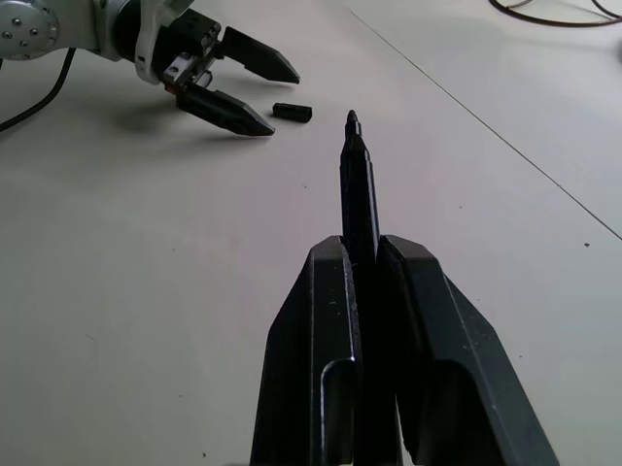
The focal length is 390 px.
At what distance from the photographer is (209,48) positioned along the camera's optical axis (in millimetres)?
294

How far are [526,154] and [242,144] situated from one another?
0.678 ft

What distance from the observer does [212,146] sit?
0.939 feet

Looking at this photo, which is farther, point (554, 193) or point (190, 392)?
point (554, 193)

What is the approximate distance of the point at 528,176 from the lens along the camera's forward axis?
259mm

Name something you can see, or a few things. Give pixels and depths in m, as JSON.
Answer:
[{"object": "marker", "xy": [358, 180], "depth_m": 0.101}, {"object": "cap", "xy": [293, 113], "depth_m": 0.303}]

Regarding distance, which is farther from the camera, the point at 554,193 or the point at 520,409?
the point at 554,193

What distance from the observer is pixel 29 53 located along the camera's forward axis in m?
0.253

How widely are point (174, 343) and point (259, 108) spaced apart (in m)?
0.203

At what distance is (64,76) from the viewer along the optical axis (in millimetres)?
338

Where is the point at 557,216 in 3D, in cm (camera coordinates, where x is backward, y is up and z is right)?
(-23.5, 1.0, 15.6)

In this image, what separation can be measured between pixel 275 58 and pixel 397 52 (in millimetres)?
131

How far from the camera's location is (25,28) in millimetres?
242

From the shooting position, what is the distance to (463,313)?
0.212 feet

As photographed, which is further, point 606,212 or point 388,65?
point 388,65

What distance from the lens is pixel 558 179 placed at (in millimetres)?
257

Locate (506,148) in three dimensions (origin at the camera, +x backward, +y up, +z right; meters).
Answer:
(-0.278, 0.062, 0.147)

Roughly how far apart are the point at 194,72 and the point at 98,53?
0.074 metres
